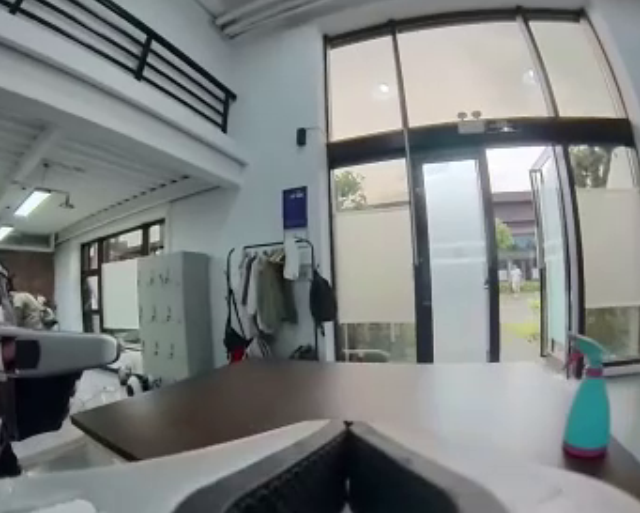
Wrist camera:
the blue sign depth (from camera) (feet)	9.8
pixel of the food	no food in view
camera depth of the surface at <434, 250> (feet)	8.9
